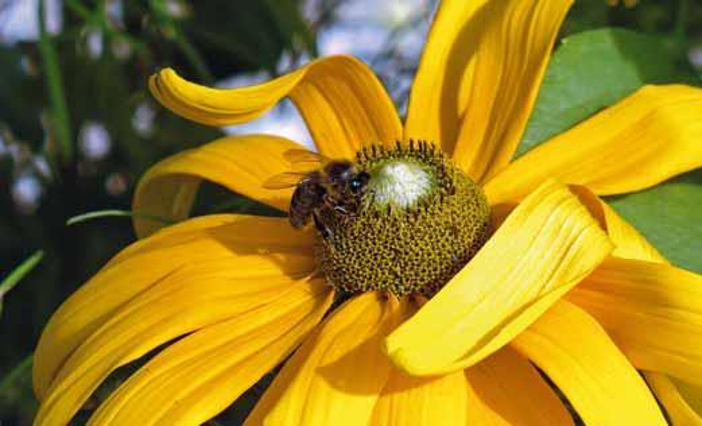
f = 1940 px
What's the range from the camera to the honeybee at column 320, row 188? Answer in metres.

About 0.225 metres

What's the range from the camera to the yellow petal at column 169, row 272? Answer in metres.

About 0.225 metres

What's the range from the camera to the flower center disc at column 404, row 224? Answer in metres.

About 0.224 metres

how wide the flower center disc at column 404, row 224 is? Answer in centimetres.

About 2.0 centimetres

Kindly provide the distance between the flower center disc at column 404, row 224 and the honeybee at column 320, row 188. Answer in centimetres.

About 1.1 centimetres

